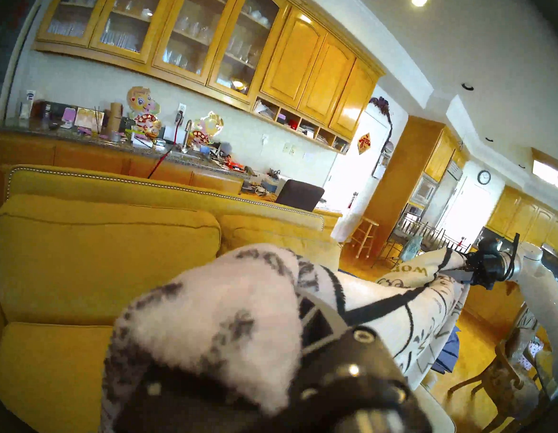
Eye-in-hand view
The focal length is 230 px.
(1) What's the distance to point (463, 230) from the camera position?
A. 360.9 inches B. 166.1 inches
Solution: B
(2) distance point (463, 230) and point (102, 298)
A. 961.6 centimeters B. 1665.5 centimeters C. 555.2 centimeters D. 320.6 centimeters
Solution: C
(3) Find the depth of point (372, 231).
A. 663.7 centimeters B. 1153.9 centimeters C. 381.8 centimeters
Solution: C
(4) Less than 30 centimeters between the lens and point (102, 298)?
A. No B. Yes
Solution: A
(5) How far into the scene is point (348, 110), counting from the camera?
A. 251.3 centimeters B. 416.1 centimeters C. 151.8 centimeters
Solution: A
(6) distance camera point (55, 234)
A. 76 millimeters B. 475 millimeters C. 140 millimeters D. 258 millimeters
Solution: B
